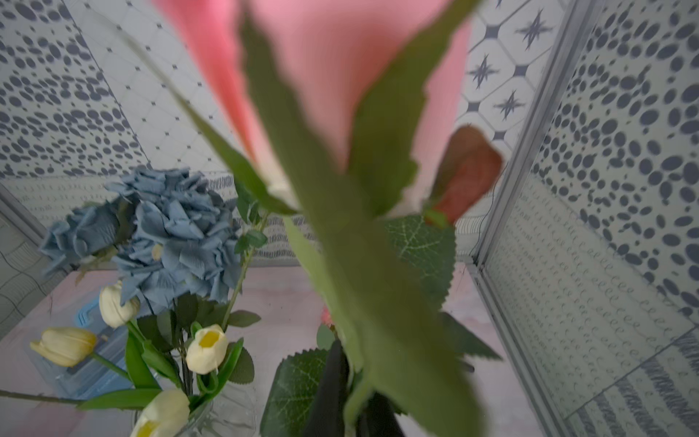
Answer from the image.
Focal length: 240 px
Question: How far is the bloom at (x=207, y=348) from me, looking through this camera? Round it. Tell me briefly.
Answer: 0.21 m from the camera.

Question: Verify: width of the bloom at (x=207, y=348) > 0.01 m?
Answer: Yes

